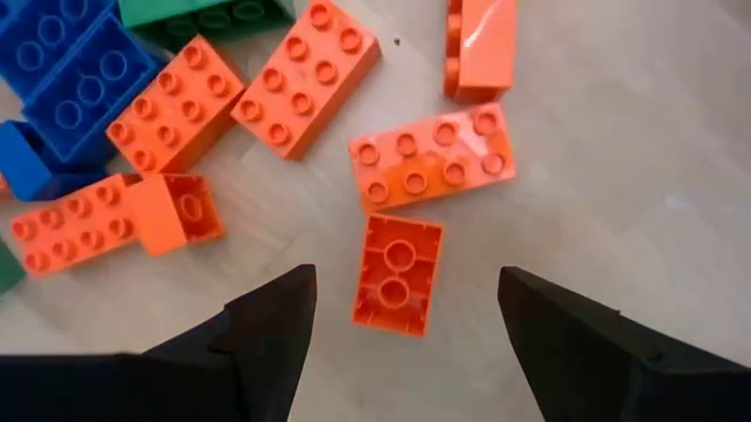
Question: Dragging a cursor across the photo from the left edge to the right edge, which would it pass first, the orange block @ 173,123 or the larger blue brick @ 42,24?
Answer: the larger blue brick

Question: Would the left-right distance between the larger blue brick @ 42,24 and the green block @ 168,21 start shrinking if the larger blue brick @ 42,24 rolled toward the left of the picture?
Answer: no

Question: Is the gripper's horizontal pixel coordinate smaller or larger than the orange block @ 173,123's, when x is measured from the left edge of the camera image?
Answer: larger

